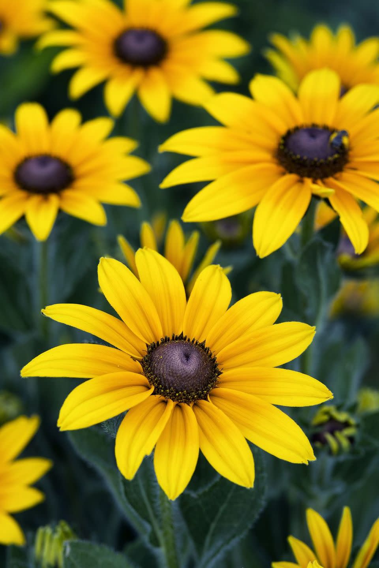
Edge to edge, the flower disc florets at (181, 369) spans 1.9cm.
The width of the yellow flower at (184, 371) is 7.2cm.
Side to side, the width of the yellow ray petal with ridges at (79, 361) is about 0.9cm.
The real-world distance between the yellow ray petal with ridges at (79, 361) and the flower disc florets at (181, 369) is approximately 2.6cm.
